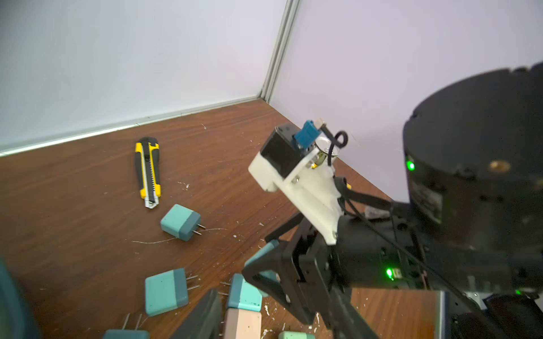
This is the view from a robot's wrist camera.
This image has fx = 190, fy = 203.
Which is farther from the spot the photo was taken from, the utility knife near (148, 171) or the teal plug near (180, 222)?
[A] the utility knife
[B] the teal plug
A
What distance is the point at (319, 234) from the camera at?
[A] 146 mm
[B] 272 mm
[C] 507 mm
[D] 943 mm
A
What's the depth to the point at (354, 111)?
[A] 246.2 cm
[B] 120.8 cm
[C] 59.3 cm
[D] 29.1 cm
C
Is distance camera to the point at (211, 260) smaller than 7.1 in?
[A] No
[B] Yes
A
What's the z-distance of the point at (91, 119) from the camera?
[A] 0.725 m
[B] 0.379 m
B
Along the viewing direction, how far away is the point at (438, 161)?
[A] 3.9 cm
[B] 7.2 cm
B
